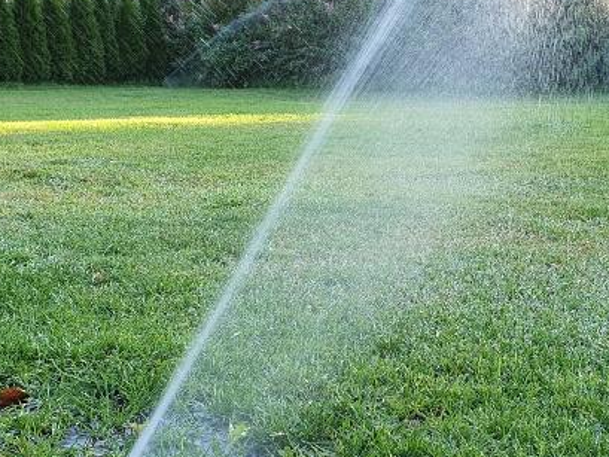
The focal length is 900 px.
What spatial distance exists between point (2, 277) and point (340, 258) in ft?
3.72

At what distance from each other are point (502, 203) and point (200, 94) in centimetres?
889

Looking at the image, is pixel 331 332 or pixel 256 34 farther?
pixel 256 34

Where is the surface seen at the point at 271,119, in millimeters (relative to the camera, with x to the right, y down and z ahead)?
(-292, -975, 8273)

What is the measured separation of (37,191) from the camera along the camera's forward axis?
459 cm

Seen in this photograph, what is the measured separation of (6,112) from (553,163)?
19.8ft

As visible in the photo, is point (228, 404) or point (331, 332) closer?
point (228, 404)

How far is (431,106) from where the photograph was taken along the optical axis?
30.8ft

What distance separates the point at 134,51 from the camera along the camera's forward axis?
50.0 feet

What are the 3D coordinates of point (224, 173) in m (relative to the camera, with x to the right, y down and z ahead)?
(-0.45, -0.31, 5.14)

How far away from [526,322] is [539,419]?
669 mm

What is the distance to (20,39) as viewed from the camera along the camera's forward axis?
1438cm

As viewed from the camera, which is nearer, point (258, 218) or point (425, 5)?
point (258, 218)

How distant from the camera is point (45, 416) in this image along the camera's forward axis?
6.19 ft

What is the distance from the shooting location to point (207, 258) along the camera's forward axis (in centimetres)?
321

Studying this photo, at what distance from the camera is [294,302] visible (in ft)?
8.83

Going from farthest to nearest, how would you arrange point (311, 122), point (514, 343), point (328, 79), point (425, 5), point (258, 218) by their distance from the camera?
point (328, 79) → point (425, 5) → point (311, 122) → point (258, 218) → point (514, 343)

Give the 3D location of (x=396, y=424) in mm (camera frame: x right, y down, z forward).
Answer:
(189, 401, 1815)

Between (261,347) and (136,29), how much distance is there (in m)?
13.6

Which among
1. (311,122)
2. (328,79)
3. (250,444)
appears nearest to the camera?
(250,444)

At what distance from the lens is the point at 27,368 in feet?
7.04

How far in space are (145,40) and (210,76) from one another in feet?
5.35

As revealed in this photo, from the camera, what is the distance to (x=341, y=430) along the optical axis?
180 centimetres
